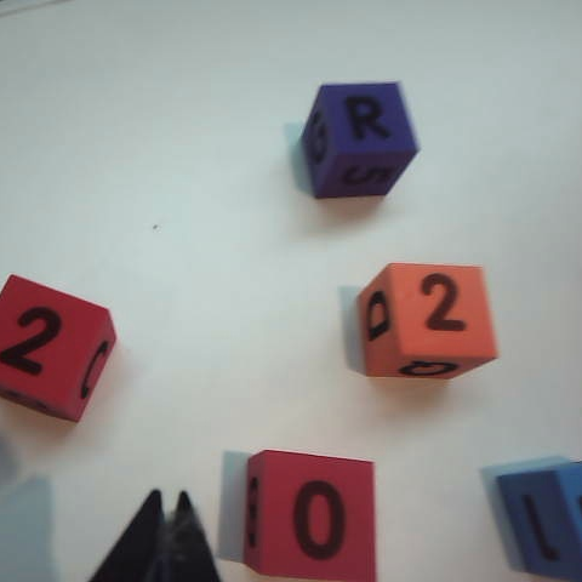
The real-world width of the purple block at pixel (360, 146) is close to 70 millimetres.
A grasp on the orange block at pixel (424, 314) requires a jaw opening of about 68 millimetres.
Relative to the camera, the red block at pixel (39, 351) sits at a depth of 253 millimetres.
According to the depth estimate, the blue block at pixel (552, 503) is 262 millimetres from the camera.
